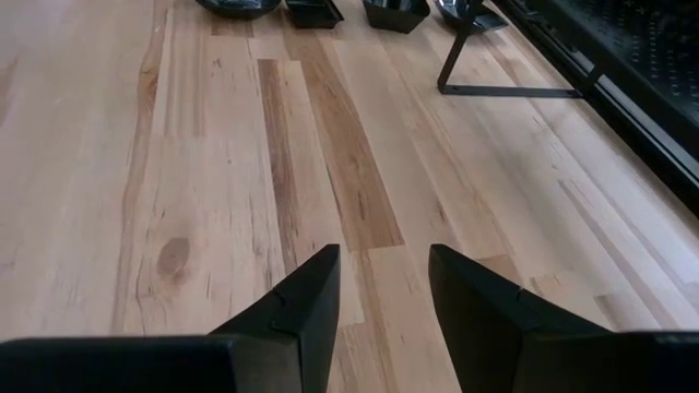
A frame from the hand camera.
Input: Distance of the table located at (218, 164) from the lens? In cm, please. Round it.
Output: Roughly 27 centimeters.
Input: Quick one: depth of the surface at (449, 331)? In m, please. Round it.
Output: 0.09 meters or so.
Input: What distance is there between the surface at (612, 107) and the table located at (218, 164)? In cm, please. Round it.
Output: Roughly 46 centimeters in a straight line.
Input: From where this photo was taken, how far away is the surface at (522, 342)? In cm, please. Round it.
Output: Around 6 centimeters.
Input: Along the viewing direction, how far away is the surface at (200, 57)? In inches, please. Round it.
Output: Roughly 14 inches from the viewpoint.
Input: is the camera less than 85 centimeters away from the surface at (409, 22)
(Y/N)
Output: Y
